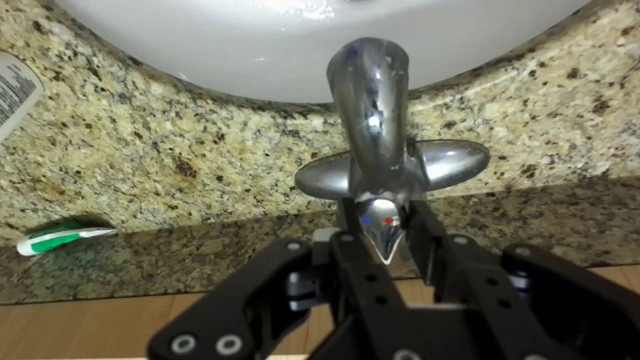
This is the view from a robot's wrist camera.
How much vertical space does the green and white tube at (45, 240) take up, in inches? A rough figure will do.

about 1 inch

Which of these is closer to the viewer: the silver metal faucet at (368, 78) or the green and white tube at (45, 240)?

the silver metal faucet

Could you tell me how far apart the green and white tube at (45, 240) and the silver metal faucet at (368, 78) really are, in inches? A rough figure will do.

about 16 inches

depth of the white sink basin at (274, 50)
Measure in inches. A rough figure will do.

about 10 inches

